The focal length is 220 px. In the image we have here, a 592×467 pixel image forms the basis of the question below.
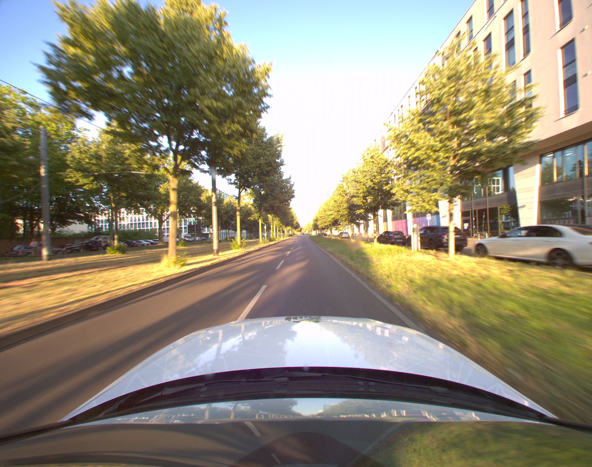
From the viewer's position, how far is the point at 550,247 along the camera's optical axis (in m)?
7.24

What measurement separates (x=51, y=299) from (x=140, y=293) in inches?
68.0

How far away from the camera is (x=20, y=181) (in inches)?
492

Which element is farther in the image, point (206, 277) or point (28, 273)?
point (28, 273)

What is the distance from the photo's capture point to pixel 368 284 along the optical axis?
637 centimetres

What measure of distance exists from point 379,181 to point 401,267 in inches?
448

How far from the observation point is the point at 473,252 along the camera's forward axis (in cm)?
1032

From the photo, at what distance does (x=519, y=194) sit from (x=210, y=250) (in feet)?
93.5

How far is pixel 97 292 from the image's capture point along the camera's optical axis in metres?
5.41

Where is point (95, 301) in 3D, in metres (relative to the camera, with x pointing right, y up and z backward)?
(-4.28, -1.42, -4.63)

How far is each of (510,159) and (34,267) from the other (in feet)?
75.4

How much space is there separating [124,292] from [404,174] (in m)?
11.4

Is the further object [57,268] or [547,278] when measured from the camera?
[57,268]

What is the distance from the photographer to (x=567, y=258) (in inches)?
262

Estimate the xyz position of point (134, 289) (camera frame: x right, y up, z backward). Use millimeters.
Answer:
(-4272, -1447, -5697)

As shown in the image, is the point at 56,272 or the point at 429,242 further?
the point at 429,242

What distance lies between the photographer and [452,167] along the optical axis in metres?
9.07

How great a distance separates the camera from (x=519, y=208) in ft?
64.4

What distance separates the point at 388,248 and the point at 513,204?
15.6 metres

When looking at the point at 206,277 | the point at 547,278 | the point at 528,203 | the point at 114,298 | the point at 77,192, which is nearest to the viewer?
the point at 114,298

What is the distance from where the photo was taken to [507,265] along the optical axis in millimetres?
7390

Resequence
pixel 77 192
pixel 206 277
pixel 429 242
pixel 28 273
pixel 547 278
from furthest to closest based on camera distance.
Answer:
1. pixel 77 192
2. pixel 429 242
3. pixel 28 273
4. pixel 206 277
5. pixel 547 278

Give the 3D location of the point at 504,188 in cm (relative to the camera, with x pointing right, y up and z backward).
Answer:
(1961, 412, -2122)
